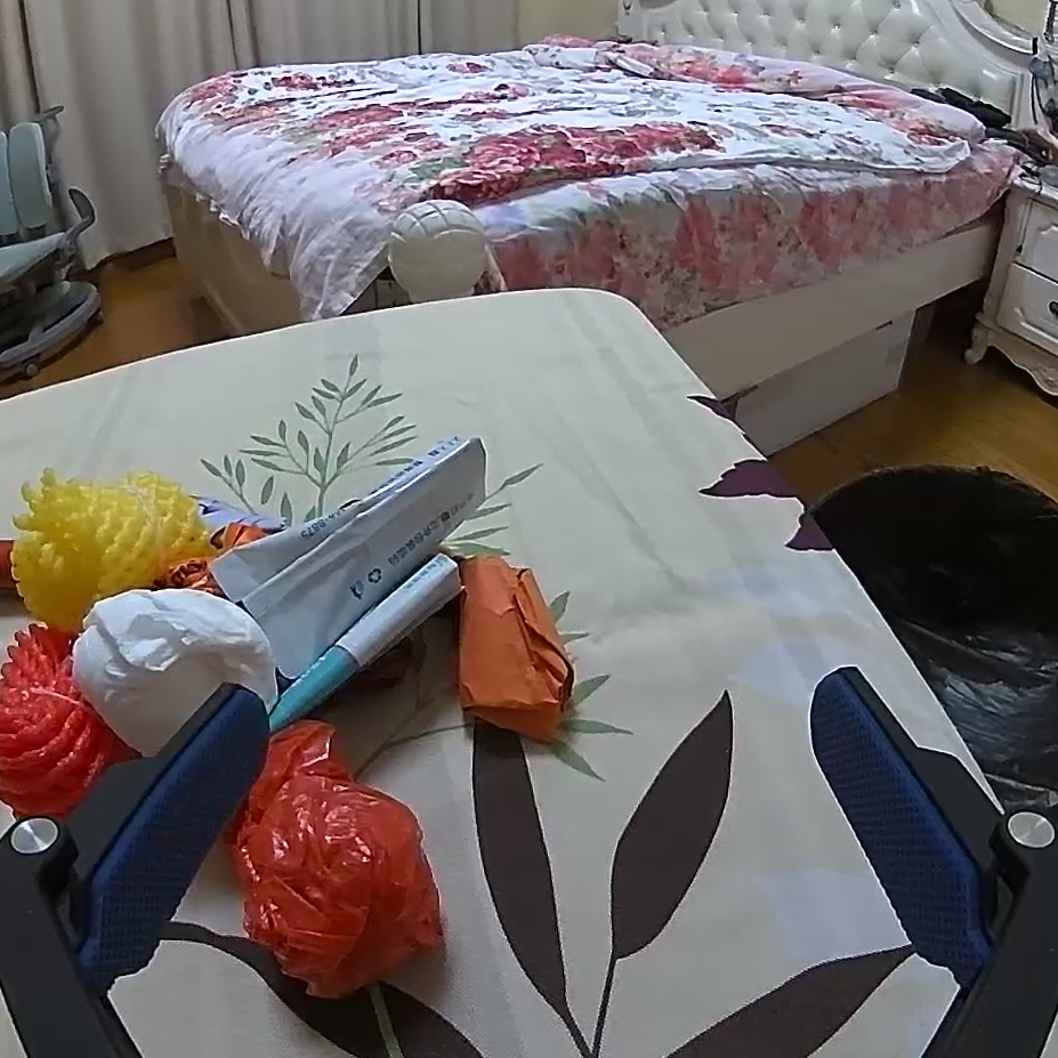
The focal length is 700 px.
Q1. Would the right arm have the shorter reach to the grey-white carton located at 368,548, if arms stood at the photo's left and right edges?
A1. no

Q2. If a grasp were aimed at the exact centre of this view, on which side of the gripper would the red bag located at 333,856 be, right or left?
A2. left

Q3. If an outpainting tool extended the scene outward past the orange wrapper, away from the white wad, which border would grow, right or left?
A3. right

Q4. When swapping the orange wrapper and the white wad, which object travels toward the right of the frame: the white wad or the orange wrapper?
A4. the white wad

